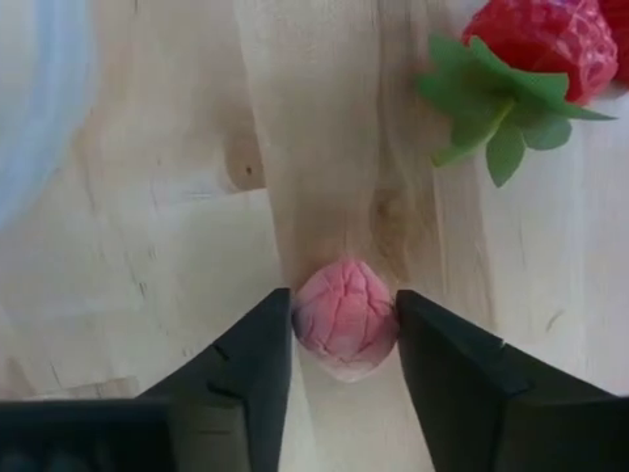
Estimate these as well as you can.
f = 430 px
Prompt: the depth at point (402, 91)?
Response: It's 11.0 cm away.

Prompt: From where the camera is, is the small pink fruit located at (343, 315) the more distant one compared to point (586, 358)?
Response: No.

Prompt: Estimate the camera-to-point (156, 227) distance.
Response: 10.9 cm, roughly.

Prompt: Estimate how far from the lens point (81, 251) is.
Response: It's about 10.8 cm away.

